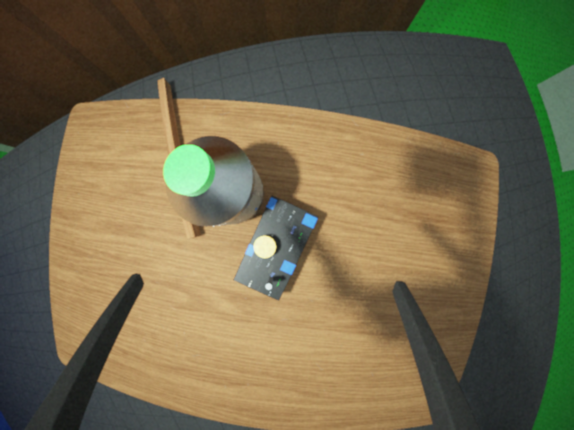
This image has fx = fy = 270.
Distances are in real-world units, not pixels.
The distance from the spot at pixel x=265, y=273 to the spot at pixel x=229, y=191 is 11 cm.
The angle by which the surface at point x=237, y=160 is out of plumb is 37 degrees.
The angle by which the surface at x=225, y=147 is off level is 53 degrees.
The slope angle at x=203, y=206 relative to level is 53 degrees.
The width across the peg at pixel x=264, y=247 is 2 cm.
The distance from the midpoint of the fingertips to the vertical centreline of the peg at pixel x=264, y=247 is 1 cm.
